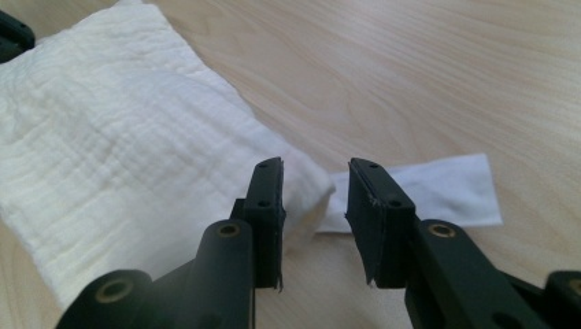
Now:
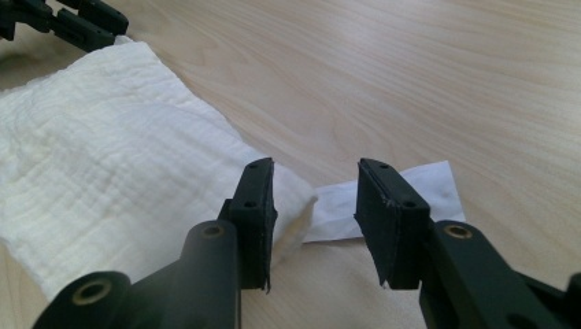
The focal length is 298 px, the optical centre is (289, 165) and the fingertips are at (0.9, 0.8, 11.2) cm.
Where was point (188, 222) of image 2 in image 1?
[193, 203]
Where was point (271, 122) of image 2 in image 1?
[282, 96]
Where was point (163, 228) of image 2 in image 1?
[165, 206]
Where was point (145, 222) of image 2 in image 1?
[146, 198]
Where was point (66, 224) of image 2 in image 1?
[62, 193]
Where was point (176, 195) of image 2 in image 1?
[180, 172]
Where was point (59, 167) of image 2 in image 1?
[57, 132]
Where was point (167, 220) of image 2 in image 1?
[170, 198]
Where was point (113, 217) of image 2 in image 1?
[111, 189]
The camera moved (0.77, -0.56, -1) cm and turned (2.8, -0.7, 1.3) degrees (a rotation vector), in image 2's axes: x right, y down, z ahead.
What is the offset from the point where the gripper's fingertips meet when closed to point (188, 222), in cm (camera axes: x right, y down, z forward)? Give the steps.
Same point in image 1: (193, 203)
Lens distortion: small
Corrected for the turn = (193, 203) rotated by (-2.8, 0.7, -1.3) degrees = (197, 220)
Shift in x = 197 - 188 = 9 px, too small to triangulate
Estimated depth ~ 11.3 cm
Right of the camera = (x - centre x) * depth / focal length = (188 - 289) * 11.3 / 298 = -3.8 cm
Down from the camera = (y - centre y) * depth / focal length = (222 - 165) * 11.3 / 298 = 2.2 cm
From the fingertips = (right, down, depth) - fingertips = (-3.8, 2.2, 11.3) - (0.9, 0.8, 11.2) = (-4.7, 1.4, 0.1) cm
Would closing now pinch that exact spot? maybe
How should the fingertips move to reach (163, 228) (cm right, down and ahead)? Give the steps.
Same point in image 1: (165, 206)
Lens distortion: small
Corrected for the turn = (165, 206) rotated by (-2.8, 0.7, -1.3) degrees = (169, 223)
Shift in x = 169 - 163 = 6 px, too small to triangulate
Estimated depth ~ 11.8 cm
Right of the camera = (x - centre x) * depth / focal length = (163 - 289) * 11.8 / 298 = -5.0 cm
Down from the camera = (y - centre y) * depth / focal length = (228 - 165) * 11.8 / 298 = 2.5 cm
From the fingertips = (right, down, depth) - fingertips = (-5.0, 2.5, 11.8) - (0.9, 0.8, 11.2) = (-5.9, 1.7, 0.6) cm
Would closing now pinch that exact spot? no
